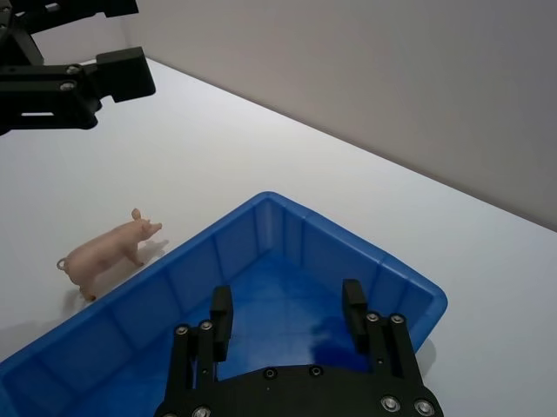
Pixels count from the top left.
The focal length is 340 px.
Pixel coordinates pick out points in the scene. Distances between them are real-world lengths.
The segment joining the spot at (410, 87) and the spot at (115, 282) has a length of 40.1 centimetres.
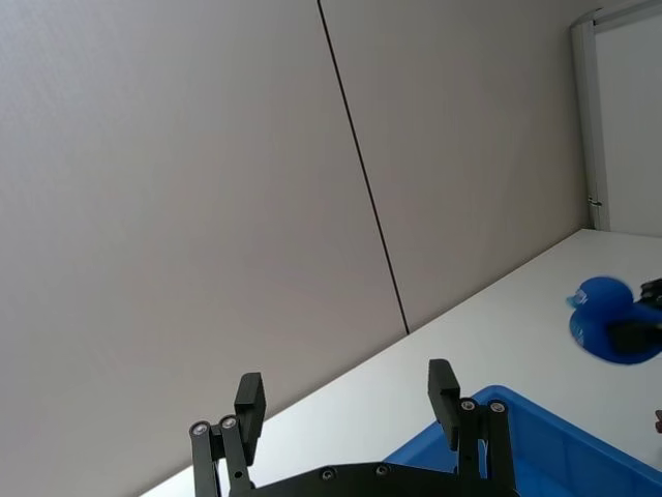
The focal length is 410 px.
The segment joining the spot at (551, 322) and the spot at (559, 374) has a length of 10.1 centimetres.
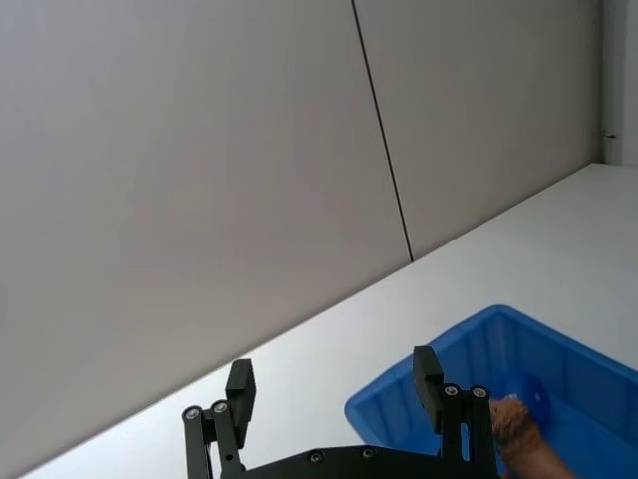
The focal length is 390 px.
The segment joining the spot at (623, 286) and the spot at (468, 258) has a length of 18.5 centimetres.
